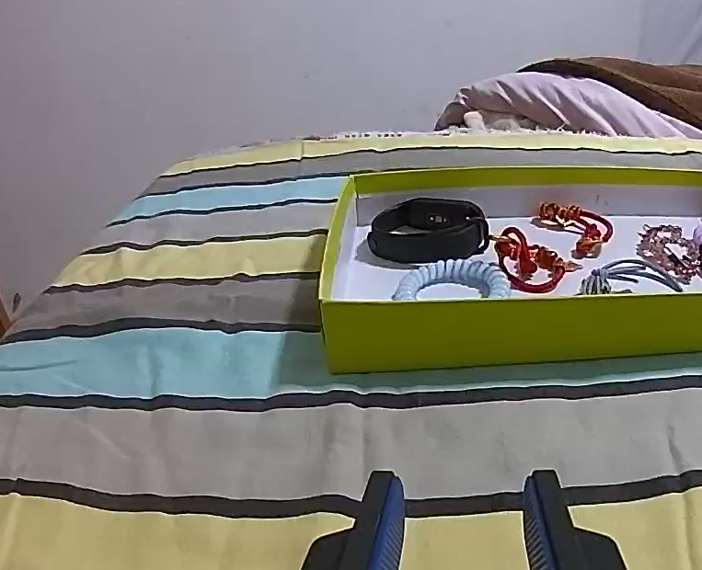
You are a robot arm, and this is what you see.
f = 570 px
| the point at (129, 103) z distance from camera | 119 centimetres |
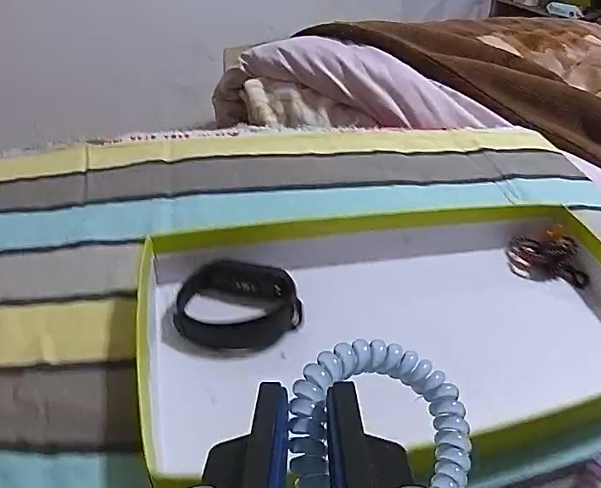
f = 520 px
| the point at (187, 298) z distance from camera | 27 centimetres |
